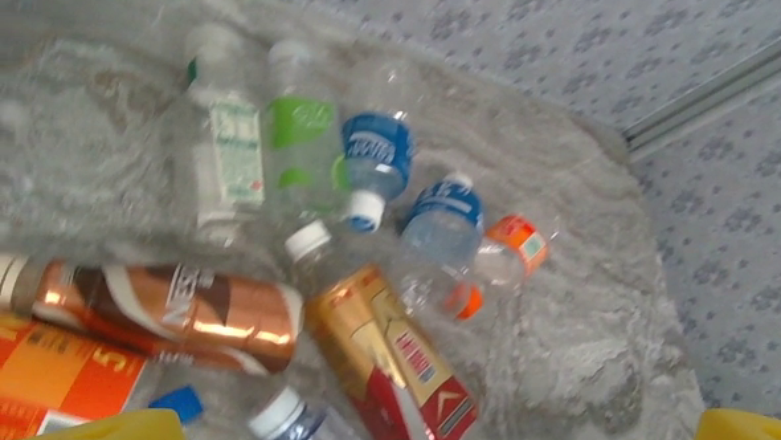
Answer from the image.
> If a sheet slid horizontally across the camera's lens and covered the white ribbed cap near (9, 263) before the blue-capped bottle near (445, 219), which side did it come in from, right or left? Answer in JSON.
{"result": "left"}
> Dragging both straight at the camera, does the white ribbed cap near (9, 263) reach it before the blue-capped bottle near (445, 219)? Answer in JSON.
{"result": "yes"}
> From the camera, which is not to the left of the other, the blue cap near (189, 414) or the blue-capped bottle near (445, 219)? Answer in JSON.
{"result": "the blue-capped bottle"}
> Which appears later when sweeping across the photo from right to left, the blue cap near (189, 414) or the white ribbed cap near (9, 263)? Answer in JSON.
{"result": "the white ribbed cap"}
> Using the usual image convention with the origin at the top-left corner, which has a smaller row index: the blue cap near (189, 414) or the white ribbed cap near (9, 263)? Answer in JSON.
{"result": "the white ribbed cap"}
